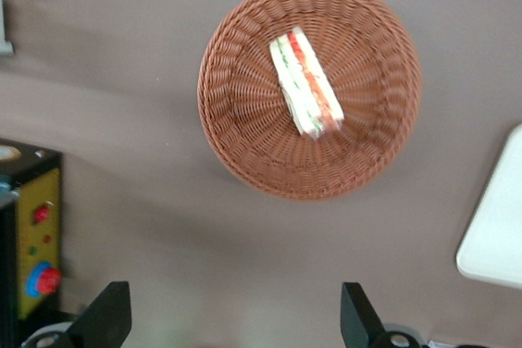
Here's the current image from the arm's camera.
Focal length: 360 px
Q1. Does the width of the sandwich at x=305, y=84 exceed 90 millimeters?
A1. No.

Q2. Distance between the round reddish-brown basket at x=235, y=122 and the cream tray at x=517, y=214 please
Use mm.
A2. About 467 millimeters.

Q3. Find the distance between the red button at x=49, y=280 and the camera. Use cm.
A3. About 58.9 centimeters.

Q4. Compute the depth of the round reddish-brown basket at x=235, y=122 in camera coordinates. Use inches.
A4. About 21.1 inches.

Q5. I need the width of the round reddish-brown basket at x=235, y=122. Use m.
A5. About 0.291 meters.

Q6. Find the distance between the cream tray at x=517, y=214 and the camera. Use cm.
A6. About 56.4 centimeters.

